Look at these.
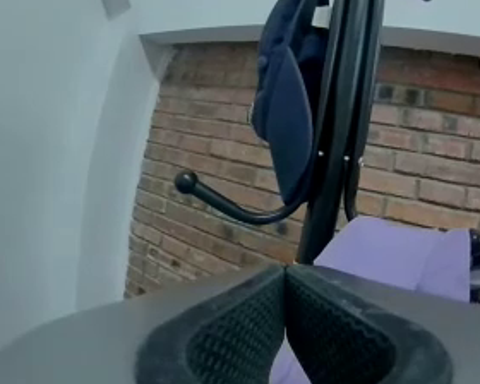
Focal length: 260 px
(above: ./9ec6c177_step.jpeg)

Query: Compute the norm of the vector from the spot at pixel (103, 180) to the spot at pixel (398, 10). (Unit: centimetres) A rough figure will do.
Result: 99
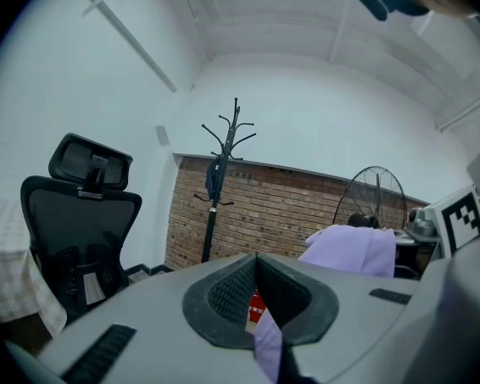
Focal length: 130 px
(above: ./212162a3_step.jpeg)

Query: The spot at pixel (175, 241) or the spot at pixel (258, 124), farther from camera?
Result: spot at pixel (175, 241)
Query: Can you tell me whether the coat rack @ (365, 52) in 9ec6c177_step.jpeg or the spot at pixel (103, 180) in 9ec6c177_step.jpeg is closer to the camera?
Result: coat rack @ (365, 52) in 9ec6c177_step.jpeg
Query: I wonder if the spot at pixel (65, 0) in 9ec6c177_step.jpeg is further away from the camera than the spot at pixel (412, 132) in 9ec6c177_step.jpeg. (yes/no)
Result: yes
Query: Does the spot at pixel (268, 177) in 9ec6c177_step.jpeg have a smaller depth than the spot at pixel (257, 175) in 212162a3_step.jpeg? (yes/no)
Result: yes
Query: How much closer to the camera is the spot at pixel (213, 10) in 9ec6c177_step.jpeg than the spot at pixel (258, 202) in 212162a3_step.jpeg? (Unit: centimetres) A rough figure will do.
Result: 54
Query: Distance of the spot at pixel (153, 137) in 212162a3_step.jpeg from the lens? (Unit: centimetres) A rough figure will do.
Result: 115
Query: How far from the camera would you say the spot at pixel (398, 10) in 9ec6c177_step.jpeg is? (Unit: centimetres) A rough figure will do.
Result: 40
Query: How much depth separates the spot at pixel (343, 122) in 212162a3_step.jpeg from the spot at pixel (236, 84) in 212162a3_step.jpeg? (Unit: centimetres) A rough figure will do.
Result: 32
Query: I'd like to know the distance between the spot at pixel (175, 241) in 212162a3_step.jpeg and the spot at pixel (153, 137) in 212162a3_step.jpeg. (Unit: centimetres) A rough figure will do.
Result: 113
